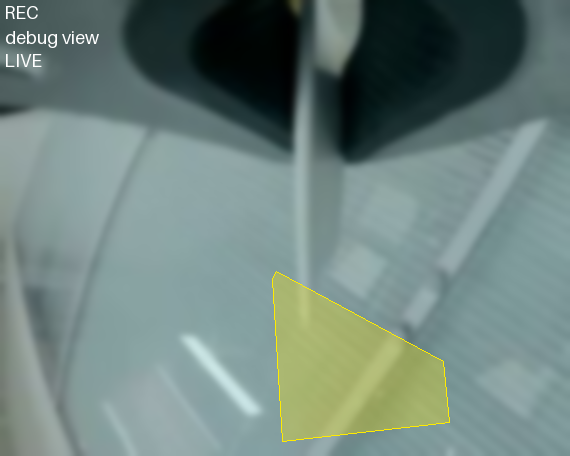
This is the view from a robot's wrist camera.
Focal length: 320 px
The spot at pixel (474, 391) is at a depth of 14.5 in.
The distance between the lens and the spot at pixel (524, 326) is 14.1 in.
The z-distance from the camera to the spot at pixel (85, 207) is 55.2 in.
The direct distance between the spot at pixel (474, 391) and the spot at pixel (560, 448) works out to 6.1 in.
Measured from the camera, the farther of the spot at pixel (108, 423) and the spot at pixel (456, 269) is the spot at pixel (108, 423).
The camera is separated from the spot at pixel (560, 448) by 10.4 in.
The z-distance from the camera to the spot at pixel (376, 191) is 22.2 in.
